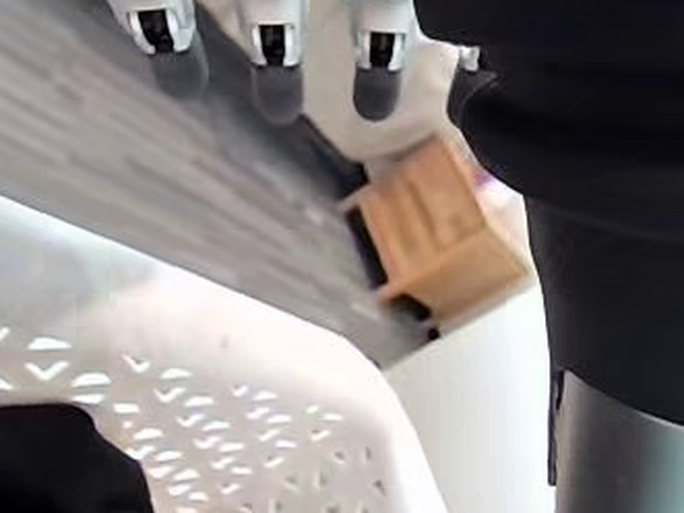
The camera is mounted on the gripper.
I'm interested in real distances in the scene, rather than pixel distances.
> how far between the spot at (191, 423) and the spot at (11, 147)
Around 90.1 cm
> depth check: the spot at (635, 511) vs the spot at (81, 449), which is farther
The spot at (81, 449)
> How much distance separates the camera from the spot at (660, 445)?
Around 6.2 cm
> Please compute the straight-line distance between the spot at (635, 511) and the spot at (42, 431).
Around 8.9 cm
